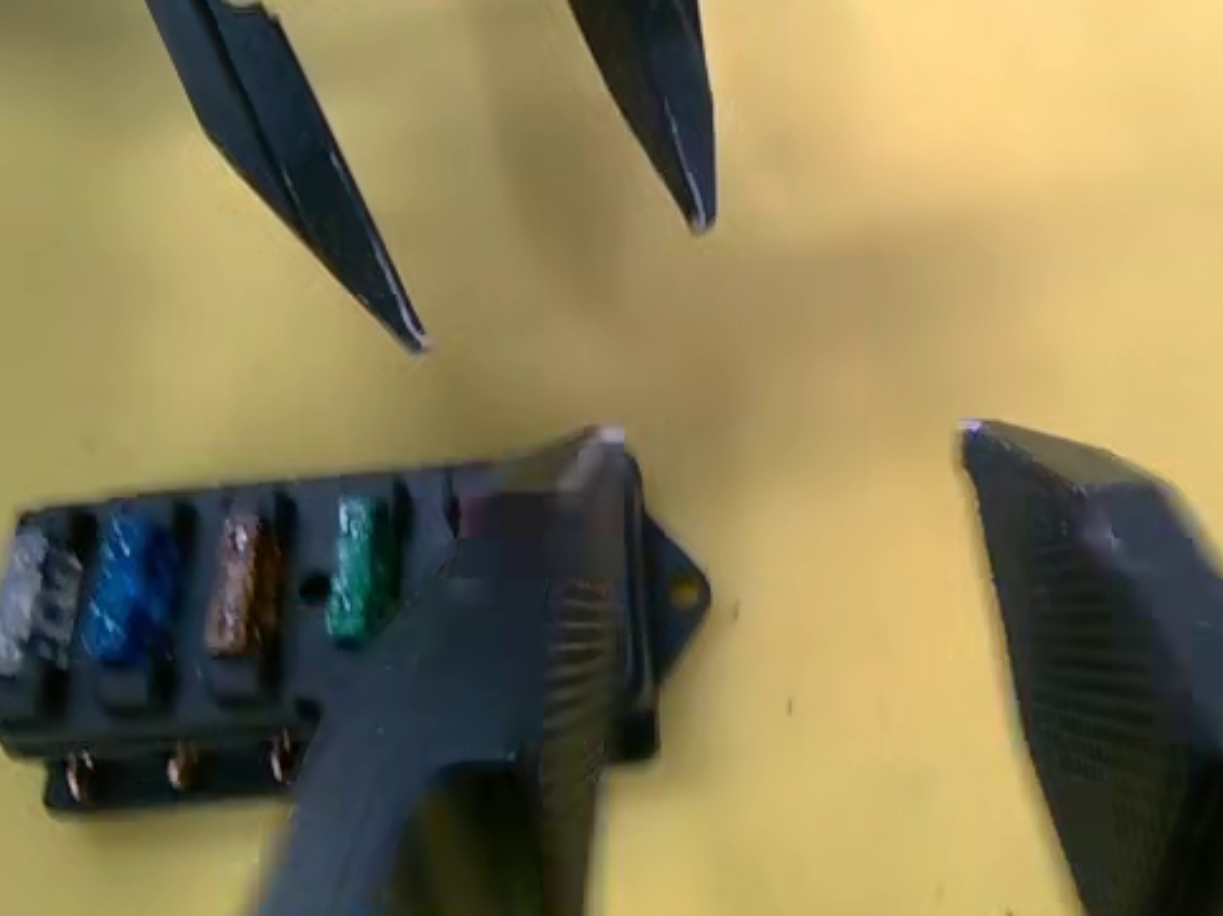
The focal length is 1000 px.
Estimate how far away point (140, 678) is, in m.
0.141
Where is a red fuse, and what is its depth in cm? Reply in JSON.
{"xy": [239, 628], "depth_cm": 14.3}
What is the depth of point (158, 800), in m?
0.155
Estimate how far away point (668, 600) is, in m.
0.168
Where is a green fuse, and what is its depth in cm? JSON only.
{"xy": [364, 554], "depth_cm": 14.9}
